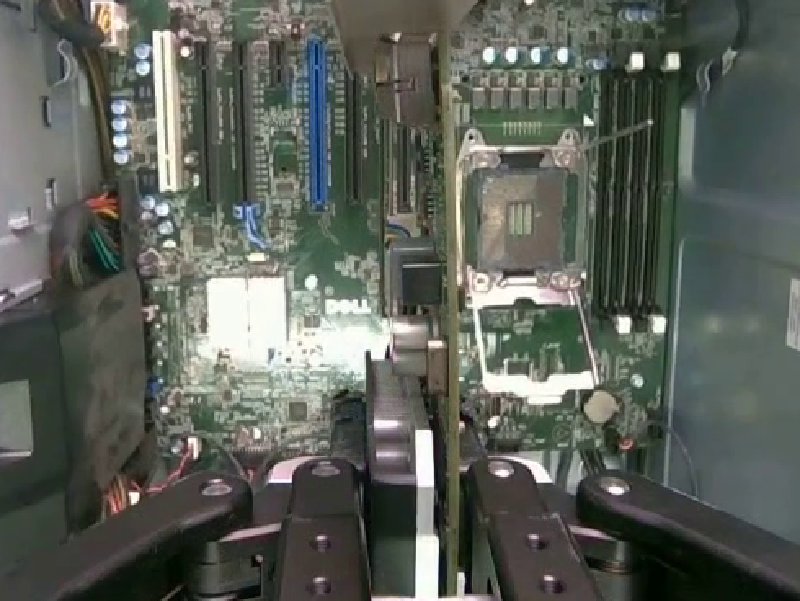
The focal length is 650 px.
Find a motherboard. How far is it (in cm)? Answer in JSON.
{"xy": [281, 193], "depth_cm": 36.5}
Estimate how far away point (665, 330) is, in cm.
38.2
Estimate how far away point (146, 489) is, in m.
0.37
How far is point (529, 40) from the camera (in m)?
0.36
